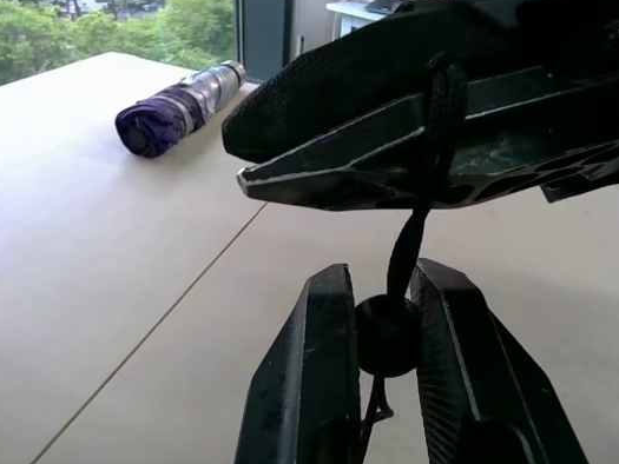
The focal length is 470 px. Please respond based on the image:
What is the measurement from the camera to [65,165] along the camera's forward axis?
41.2 centimetres

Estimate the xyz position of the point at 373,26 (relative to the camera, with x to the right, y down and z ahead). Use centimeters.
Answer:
(1.1, -3.6, 8.1)

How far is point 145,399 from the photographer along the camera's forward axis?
0.757 feet

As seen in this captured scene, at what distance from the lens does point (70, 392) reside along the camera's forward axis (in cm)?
23.1

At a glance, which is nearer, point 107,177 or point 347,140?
point 347,140

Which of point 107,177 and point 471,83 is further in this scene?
point 107,177

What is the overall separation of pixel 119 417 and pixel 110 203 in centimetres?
19.8

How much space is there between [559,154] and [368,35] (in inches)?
1.60

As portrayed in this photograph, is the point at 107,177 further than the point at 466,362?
Yes

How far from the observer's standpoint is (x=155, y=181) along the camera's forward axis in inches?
15.95

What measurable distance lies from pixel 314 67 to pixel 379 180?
2.2cm

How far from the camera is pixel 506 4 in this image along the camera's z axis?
8.4 centimetres

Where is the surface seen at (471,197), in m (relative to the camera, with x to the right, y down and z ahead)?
(0.031, -0.007, 0.088)

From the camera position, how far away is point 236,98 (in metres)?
0.581

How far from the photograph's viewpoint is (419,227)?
0.085 m

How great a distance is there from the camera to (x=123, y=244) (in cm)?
32.9

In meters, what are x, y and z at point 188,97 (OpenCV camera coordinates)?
(-0.115, -0.129, 0.453)

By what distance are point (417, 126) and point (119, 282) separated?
267 millimetres

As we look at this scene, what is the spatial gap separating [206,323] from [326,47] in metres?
0.222

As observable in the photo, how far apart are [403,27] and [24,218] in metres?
0.347

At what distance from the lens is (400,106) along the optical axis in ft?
0.255

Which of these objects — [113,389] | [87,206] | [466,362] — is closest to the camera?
[466,362]

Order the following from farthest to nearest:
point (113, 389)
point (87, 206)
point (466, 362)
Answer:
point (87, 206) > point (113, 389) > point (466, 362)
